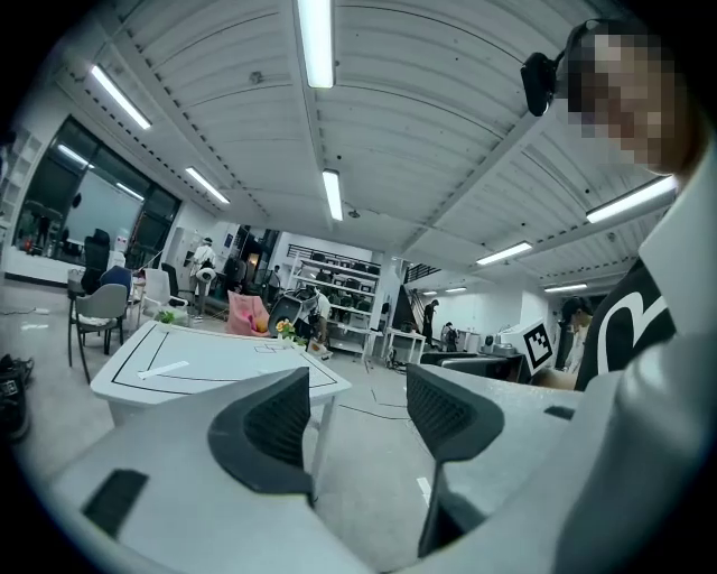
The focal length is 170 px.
[request] which one closer to camera, point (431, 197) or the table at (214, 364)? Tell me briefly.
[reply] The table at (214, 364) is nearer.
[request] Camera-to-point (486, 177) range? Tell me briefly.
[reply] That's 1.45 metres.
[request] How big is the depth gap between point (340, 239) and point (418, 191)? Tell me briefly.
[reply] Around 2.05 metres, I think.
[request] What's the depth of point (446, 247) in this frame? Tell me briefly.
[reply] The camera is 3.79 metres from point (446, 247).
[request] depth from camera for point (428, 241)
Tell me briefly.
[reply] About 3.74 metres.
